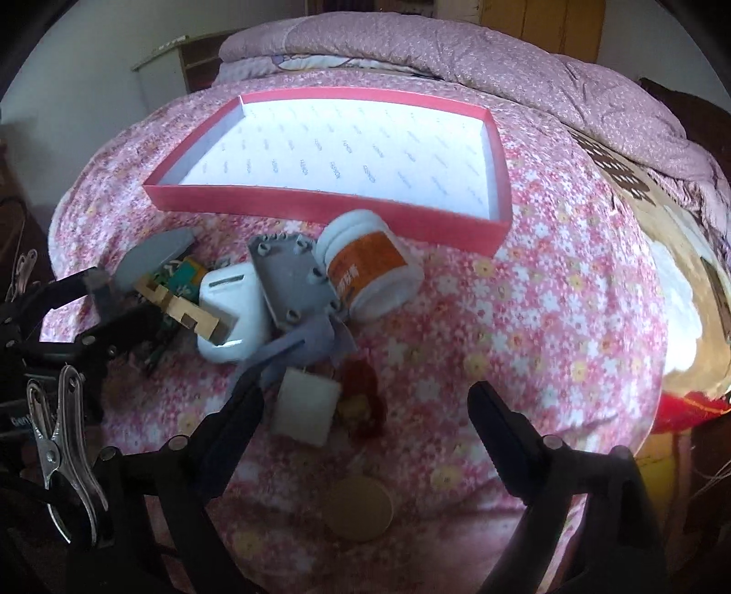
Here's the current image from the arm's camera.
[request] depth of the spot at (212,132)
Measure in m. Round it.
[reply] about 0.23 meters
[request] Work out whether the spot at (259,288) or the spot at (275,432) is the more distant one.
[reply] the spot at (259,288)
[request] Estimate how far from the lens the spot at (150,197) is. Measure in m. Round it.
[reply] about 0.18 meters
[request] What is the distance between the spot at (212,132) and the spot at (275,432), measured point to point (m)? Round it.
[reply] about 0.30 meters
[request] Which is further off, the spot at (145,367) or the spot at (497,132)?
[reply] the spot at (497,132)
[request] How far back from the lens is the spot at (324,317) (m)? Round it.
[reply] about 0.11 meters
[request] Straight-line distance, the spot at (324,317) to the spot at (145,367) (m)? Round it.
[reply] about 0.12 meters
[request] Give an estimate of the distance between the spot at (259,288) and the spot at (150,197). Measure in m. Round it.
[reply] about 0.16 meters
